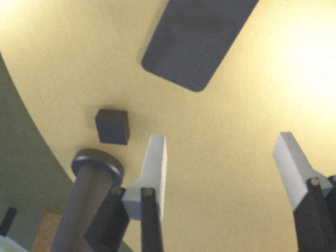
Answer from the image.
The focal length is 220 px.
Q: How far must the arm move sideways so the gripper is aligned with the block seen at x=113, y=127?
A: left by 11.2 cm
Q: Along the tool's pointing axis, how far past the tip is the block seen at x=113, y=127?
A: 10.6 cm
